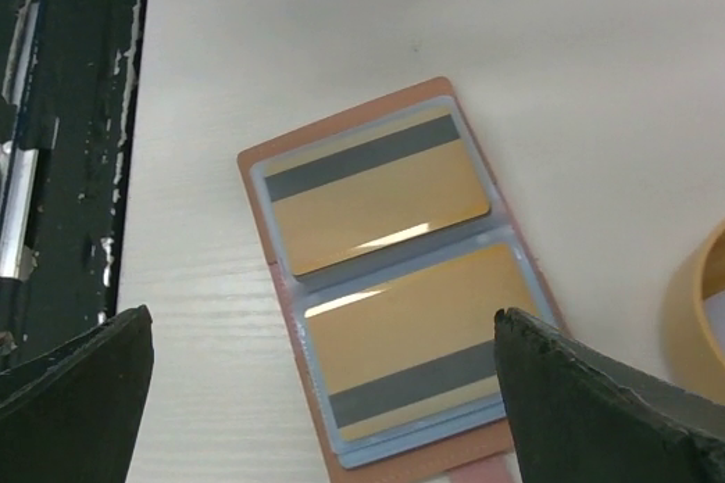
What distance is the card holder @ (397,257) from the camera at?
24.3 cm.
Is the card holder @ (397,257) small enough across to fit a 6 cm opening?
No.
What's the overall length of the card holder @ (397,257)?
15.6 cm.
